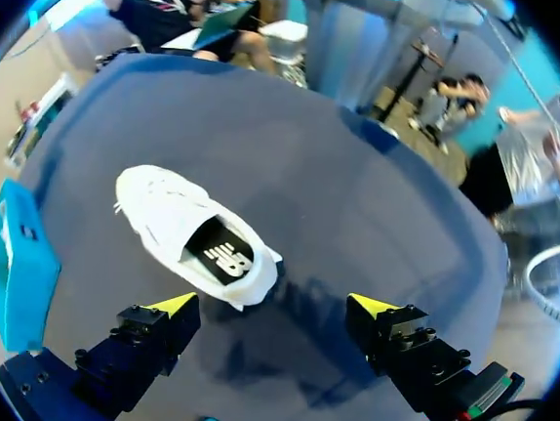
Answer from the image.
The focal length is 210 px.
Query: Which sits closer to the camera, the surface at column 345, row 110 or the surface at column 313, row 163, in this frame?
Result: The surface at column 313, row 163 is closest.
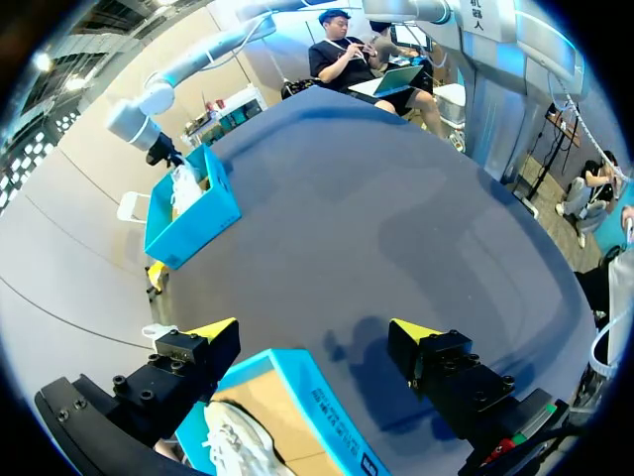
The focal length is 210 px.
Query: Which sits closer to the camera, the surface at column 380, row 303 or the surface at column 368, row 160, in this frame?
Result: The surface at column 380, row 303 is closest.
